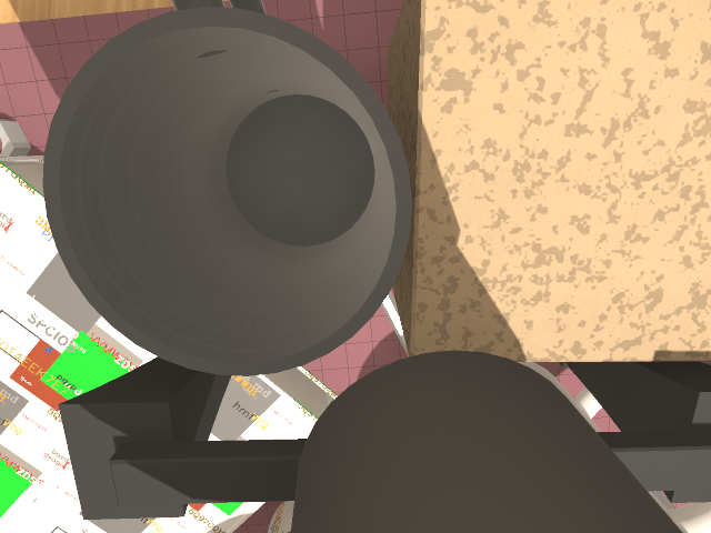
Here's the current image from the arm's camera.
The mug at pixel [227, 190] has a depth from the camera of 18.7 cm.
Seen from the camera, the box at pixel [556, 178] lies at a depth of 9.4 cm.
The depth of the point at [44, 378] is 18.5 cm.
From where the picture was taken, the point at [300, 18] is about 17.6 cm away.
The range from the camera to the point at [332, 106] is 18.1 cm.
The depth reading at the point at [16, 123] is 18.5 cm.
